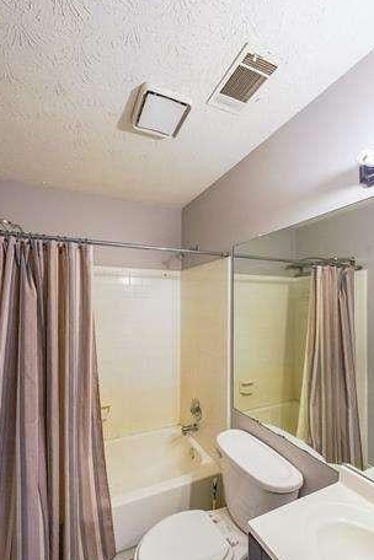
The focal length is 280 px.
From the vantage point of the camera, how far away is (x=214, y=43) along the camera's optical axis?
1039 millimetres

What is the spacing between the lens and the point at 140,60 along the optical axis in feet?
3.62

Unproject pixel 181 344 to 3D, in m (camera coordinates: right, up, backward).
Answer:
(-0.05, -0.58, -2.35)

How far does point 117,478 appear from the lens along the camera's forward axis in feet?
5.84

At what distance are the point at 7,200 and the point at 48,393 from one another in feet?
4.75

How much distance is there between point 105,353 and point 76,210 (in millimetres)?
1116

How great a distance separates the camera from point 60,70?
1.14m

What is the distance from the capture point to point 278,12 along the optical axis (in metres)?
0.94

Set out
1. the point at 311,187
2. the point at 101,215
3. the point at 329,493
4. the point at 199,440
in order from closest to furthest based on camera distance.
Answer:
the point at 329,493 < the point at 311,187 < the point at 199,440 < the point at 101,215

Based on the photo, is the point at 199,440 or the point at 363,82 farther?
the point at 199,440

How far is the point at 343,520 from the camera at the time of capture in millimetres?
766

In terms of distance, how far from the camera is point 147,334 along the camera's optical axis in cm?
228

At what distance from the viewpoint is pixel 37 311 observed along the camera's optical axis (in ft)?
4.29

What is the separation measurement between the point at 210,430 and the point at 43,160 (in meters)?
2.02

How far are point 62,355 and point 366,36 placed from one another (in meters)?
1.71

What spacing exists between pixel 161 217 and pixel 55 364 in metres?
1.56

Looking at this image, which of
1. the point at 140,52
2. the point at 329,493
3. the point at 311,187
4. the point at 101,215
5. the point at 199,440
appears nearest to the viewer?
the point at 329,493

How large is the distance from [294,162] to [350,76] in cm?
33

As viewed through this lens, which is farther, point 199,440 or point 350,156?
point 199,440

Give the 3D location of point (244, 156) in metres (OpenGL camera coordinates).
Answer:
(0.34, 0.70, -1.72)

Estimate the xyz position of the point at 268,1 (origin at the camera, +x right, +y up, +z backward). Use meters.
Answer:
(0.24, 0.80, -0.92)

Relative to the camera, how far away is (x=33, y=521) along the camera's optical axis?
109 centimetres

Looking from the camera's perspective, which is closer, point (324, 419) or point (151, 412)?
point (324, 419)
